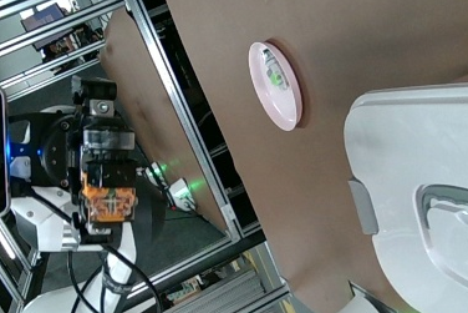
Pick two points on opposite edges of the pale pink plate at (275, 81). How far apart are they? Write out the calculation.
Actual size: about 17.9 cm
Edge pixels: (259, 42), (293, 127)
Size in the image = sqrt((293 - 259)^2 + (127 - 42)^2) = 92 px
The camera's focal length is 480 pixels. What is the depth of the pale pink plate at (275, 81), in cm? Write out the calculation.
Depth = focal length * actual size / size in the image = 480 * 17.9 / 92 = 93.4 cm
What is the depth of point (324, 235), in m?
1.147
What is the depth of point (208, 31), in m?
1.236
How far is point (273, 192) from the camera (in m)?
1.366
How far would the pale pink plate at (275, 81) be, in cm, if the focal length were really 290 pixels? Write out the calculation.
Depth = focal length * actual size / size in the image = 290 * 17.9 / 92 = 56.4 cm
